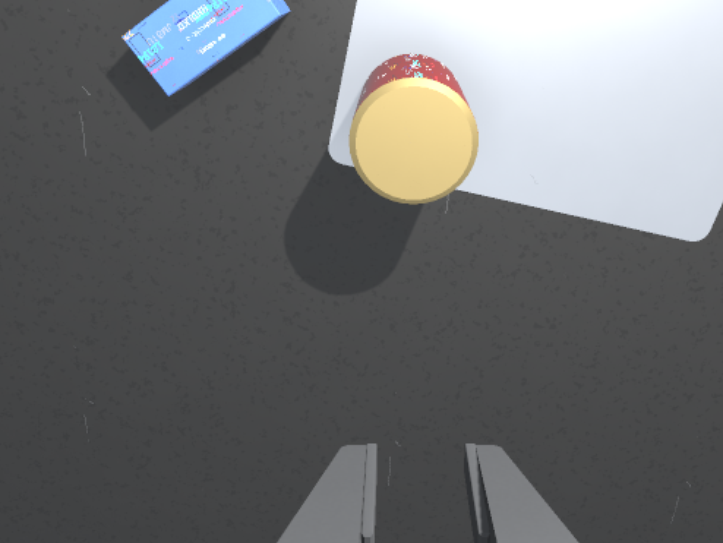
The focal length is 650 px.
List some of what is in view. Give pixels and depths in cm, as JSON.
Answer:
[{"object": "box", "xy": [207, 21], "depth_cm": 40.3}, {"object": "can", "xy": [413, 130], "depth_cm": 35.6}]

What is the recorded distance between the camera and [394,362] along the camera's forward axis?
0.556m

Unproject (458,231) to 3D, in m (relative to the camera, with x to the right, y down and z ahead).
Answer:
(0.076, -0.031, 0.500)

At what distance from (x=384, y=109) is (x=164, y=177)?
0.216 metres

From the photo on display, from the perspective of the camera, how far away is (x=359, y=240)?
0.508m

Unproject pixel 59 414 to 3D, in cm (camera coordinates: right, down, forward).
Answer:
(-26.5, 12.5, 59.9)

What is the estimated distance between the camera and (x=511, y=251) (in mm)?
504

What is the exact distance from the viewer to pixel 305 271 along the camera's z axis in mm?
522

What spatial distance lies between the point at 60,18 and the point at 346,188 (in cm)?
22.9

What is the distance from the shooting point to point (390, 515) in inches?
24.87

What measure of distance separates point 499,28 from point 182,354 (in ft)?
1.204

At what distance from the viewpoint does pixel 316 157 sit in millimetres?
480

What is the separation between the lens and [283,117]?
46.8 centimetres

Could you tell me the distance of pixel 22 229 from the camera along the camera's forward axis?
0.520 m

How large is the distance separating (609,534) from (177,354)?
440 mm
